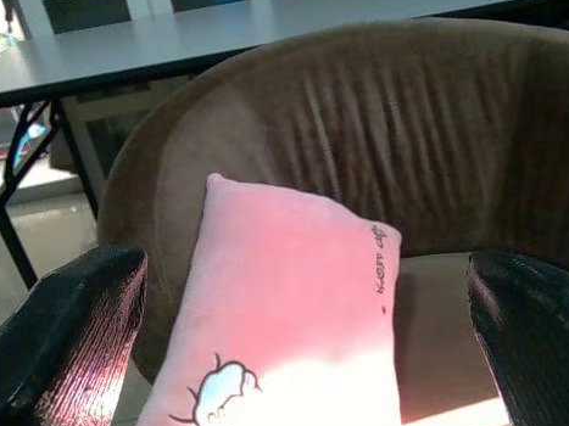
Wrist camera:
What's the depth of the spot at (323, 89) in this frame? about 79.0 cm
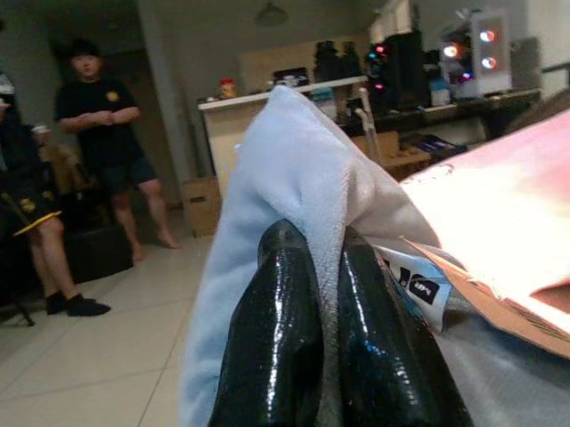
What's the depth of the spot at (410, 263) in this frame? about 10.2 cm
